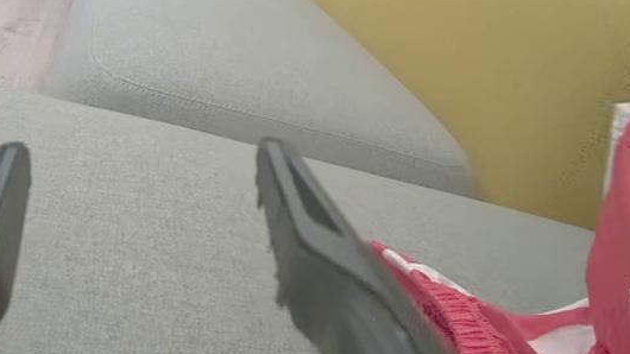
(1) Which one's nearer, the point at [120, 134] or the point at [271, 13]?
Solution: the point at [120, 134]
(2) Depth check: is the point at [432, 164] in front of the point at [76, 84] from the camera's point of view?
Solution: no
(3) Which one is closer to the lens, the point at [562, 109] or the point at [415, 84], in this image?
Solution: the point at [562, 109]
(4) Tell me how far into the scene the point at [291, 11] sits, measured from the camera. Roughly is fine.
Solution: ~113 centimetres
